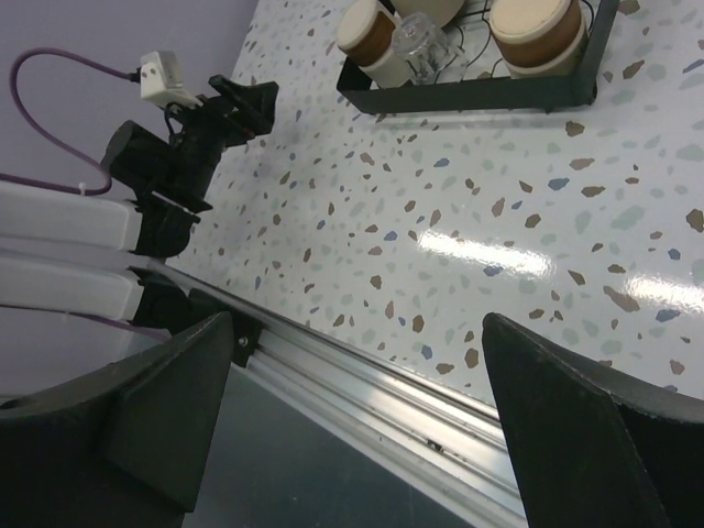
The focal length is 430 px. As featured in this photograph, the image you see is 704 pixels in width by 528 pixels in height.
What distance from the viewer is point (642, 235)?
1.173 feet

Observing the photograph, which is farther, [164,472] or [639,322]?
[639,322]

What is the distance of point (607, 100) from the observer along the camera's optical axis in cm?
40.2

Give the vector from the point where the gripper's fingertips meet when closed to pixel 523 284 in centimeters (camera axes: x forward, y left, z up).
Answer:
(26.0, -15.5, 0.5)

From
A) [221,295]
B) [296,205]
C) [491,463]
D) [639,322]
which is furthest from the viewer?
[221,295]

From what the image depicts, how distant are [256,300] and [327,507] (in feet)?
0.974

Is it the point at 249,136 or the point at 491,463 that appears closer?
the point at 491,463

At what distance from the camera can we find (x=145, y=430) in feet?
0.290

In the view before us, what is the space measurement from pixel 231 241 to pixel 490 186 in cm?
44.0

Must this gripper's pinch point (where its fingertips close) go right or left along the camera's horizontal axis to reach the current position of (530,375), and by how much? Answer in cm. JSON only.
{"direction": "right", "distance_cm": 4.4}

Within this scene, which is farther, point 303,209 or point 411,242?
point 303,209

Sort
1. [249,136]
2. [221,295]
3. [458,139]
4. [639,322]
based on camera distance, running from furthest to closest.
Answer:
[221,295]
[249,136]
[458,139]
[639,322]

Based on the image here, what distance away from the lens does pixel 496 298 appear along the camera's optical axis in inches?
16.56

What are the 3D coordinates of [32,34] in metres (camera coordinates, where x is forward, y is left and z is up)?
(0.655, 0.502, 0.361)

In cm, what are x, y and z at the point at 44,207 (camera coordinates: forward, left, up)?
(44.5, 32.9, 6.6)

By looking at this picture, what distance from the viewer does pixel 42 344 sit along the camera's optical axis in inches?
29.86

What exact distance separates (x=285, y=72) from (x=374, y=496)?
666mm

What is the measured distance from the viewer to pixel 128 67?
756mm

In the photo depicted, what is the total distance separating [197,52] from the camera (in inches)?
32.95

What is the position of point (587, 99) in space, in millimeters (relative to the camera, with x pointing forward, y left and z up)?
(395, -209, 158)

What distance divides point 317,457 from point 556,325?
11.89 inches

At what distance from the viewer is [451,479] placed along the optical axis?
40.0 centimetres

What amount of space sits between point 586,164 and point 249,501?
0.545 m

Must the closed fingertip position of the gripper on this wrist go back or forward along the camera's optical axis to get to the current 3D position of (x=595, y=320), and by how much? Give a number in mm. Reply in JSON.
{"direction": "forward", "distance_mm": 215}

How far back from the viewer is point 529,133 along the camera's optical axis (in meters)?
0.441

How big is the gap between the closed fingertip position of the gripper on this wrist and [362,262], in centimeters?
38.6

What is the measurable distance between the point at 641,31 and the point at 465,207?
22.5 cm
